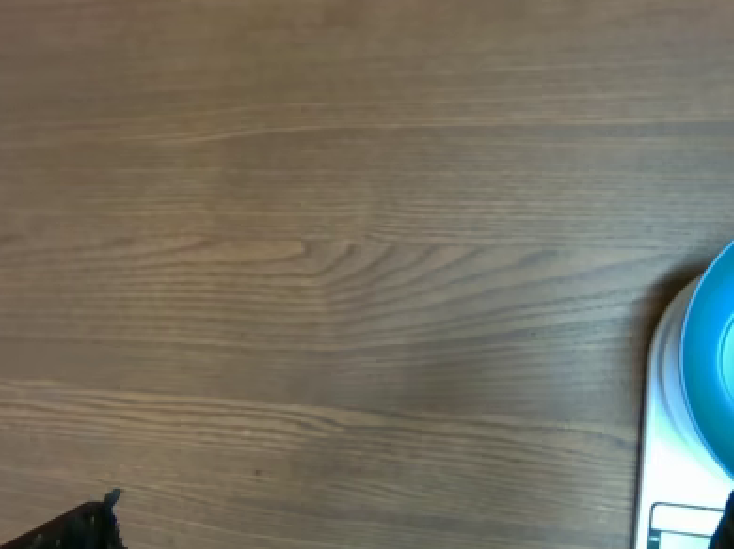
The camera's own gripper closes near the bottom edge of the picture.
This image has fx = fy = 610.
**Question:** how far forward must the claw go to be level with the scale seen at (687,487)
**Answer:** ~22.7 cm.

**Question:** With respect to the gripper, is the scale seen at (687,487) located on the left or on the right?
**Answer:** Right.

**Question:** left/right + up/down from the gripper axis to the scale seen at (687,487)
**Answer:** 16.5 cm to the right and 18.8 cm down.

